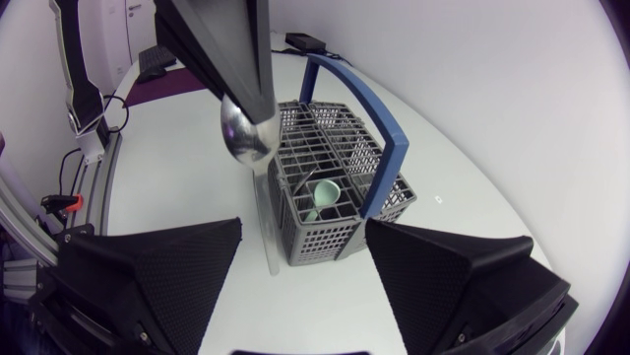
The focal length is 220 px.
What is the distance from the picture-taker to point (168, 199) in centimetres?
32.3

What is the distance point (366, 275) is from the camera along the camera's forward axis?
11.17 inches

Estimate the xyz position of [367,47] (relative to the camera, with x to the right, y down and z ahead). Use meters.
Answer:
(0.260, -0.499, 0.826)

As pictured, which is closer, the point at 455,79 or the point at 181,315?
the point at 181,315

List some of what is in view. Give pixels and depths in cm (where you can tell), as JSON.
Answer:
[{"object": "metal spoon", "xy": [246, 140]}, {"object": "handle", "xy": [266, 232]}, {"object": "pale green spoon", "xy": [323, 193], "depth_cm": 21.2}]

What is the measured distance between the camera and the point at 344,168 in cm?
25.5

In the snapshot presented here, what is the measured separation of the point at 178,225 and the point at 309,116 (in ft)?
0.856

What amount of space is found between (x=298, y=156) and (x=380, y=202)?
0.358 feet

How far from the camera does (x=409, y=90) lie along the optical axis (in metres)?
0.708

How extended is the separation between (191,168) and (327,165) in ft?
0.872

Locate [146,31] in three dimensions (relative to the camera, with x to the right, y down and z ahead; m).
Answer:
(-1.338, -1.130, 1.255)

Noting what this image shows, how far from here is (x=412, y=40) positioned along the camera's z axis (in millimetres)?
621

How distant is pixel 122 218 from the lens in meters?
0.275

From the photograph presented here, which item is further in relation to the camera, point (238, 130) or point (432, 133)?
point (432, 133)

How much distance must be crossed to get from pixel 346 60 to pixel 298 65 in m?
0.271

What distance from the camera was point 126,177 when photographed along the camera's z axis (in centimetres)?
33.3

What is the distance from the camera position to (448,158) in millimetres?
526

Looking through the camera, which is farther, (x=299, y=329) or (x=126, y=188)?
(x=126, y=188)
